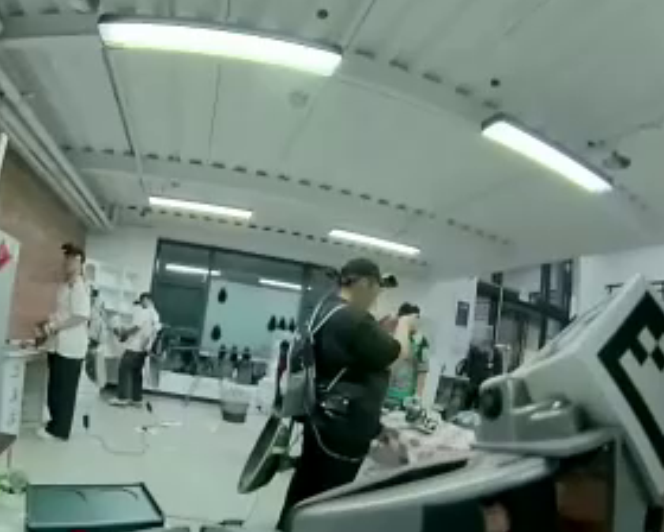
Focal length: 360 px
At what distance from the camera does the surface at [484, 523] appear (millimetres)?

120 mm

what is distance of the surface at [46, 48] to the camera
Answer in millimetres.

1822 mm

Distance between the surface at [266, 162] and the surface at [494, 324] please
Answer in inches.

190.8 in

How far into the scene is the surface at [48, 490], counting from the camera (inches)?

15.8 in

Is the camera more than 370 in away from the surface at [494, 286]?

nope

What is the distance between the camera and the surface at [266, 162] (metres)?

3.605 m

